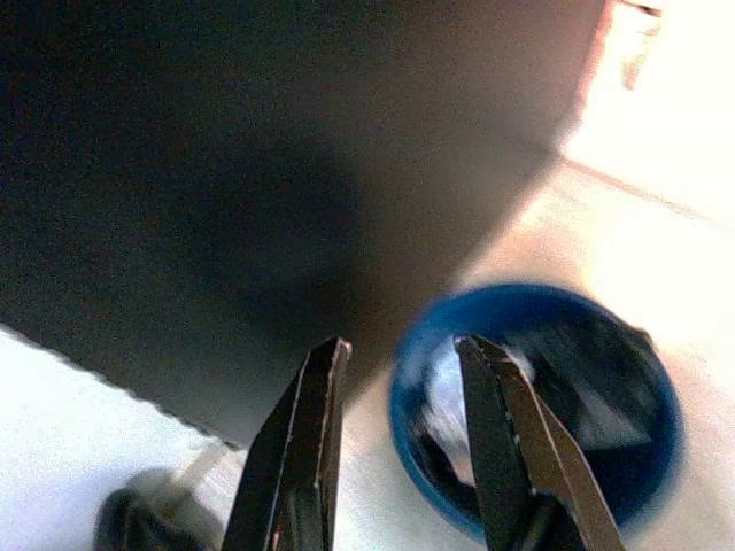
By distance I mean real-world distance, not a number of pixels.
Straight-line distance, the spot at pixel (195,480) to the spot at pixel (604,192): 920mm.
Straight-line distance, the spot at pixel (329,349) to the spot at pixel (657,18): 1187mm.
Straight-line distance, the spot at pixel (543,139) to the spot at pixel (286,419): 936mm.
Taking the spot at pixel (286,419) as the reference, the spot at pixel (463,504) is farther away by 423mm.
The nearer to the camera, of the spot at pixel (195,480) and the spot at pixel (329,349), is the spot at pixel (329,349).
From where the picture was taken, the spot at pixel (543,139) is about 901mm away.
